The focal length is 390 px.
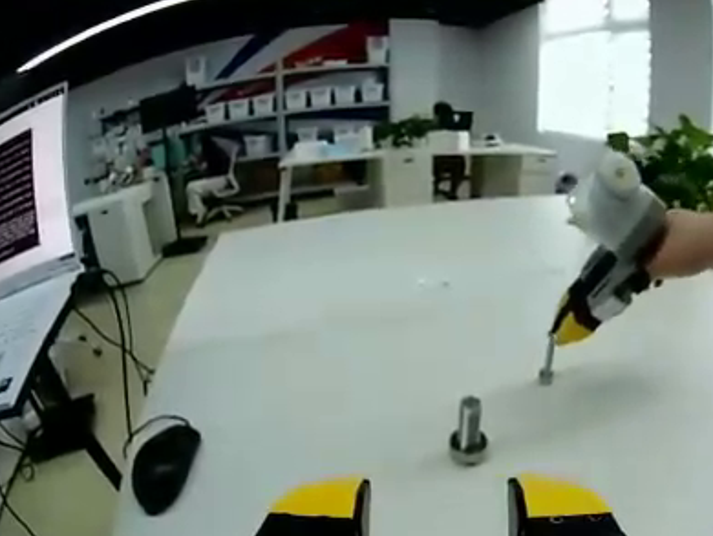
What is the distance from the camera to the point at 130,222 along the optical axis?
297.0 centimetres

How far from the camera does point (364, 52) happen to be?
5.093 m

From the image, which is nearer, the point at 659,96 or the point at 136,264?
the point at 659,96

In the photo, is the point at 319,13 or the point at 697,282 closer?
the point at 697,282

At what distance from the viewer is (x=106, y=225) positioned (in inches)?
112.34

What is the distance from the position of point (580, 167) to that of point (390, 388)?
3834mm

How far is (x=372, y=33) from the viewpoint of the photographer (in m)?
5.015

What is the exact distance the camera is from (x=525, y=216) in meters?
1.047

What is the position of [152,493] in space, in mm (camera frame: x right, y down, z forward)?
(-209, 202, 288)

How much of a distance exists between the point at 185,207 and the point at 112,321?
244.9 cm

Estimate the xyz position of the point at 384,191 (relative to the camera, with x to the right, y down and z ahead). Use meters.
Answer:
(0.219, -0.628, 3.125)

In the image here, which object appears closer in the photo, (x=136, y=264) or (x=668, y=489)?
(x=668, y=489)

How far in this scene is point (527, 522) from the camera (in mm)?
74

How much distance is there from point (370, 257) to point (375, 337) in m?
0.319

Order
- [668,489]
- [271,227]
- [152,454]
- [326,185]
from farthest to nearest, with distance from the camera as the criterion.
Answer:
[326,185]
[271,227]
[152,454]
[668,489]

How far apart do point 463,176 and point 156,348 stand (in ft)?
11.340

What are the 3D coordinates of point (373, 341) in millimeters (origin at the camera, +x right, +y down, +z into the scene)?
(23, 100, 528)

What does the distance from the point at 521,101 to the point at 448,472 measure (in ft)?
16.446

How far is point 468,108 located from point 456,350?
5739 mm

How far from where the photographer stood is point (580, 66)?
3073 millimetres

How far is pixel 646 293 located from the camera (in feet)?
1.845

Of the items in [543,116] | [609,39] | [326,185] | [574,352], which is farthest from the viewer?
[326,185]

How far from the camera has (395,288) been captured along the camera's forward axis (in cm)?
67.6
